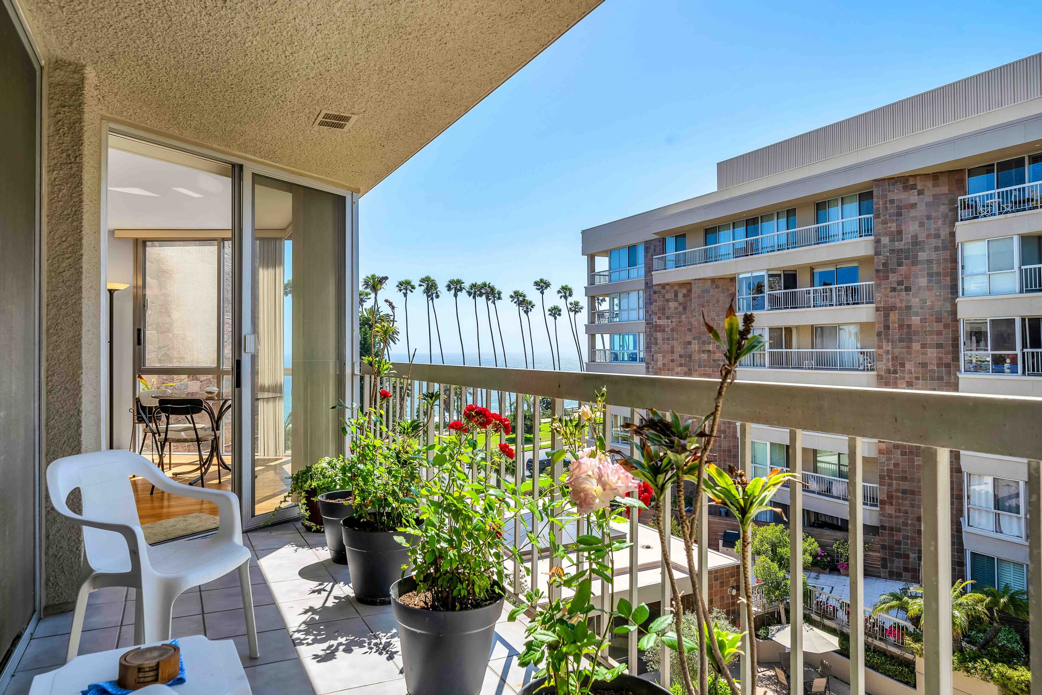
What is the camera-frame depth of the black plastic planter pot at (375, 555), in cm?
239.8
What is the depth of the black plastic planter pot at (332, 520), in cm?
289.1
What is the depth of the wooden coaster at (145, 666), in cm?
106.1
